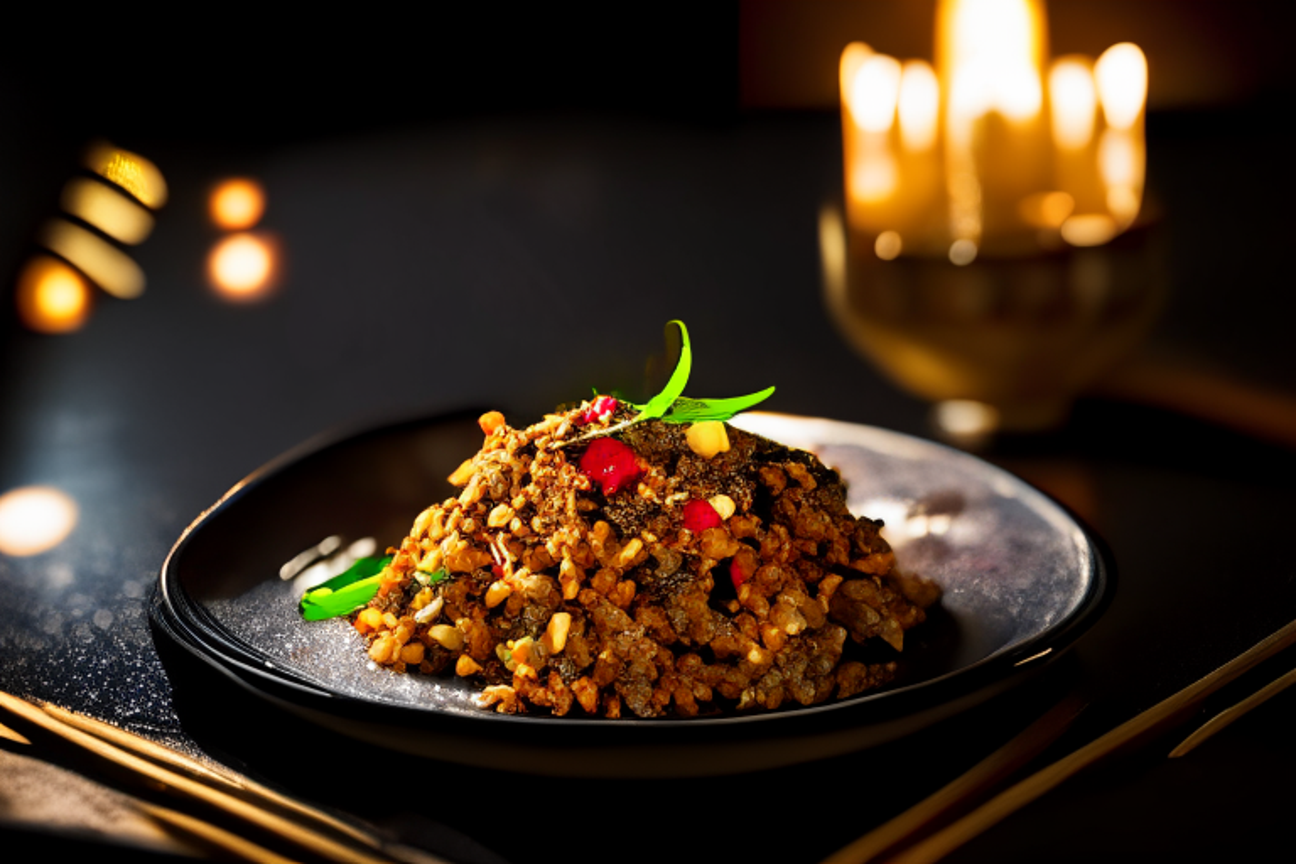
Question: So how far away from us is the plate of food @ (633,586) in this picture? Measure in cm.
Answer: The estimated depth of the plate of food @ (633,586) from the camera is 44.7 cm.

Question: Is the wooden chopstick @ (203,770) more than 99 cm from where the picture was taken?
Answer: No.

Question: For this image, is the camera closer to the fried rice or not, when compared with pixel (888,284)?
Answer: Yes.

Question: Tell me how far into the scene the herb sprig @ (682,404) sits, measured from the camera. Measure in cm.
Answer: From the viewpoint of this photo, the herb sprig @ (682,404) is 46.9 cm away.

Question: What distance separates pixel (932,711) from the camera? Measure in cm.
Answer: In camera coordinates, pixel (932,711) has a depth of 41.1 cm.

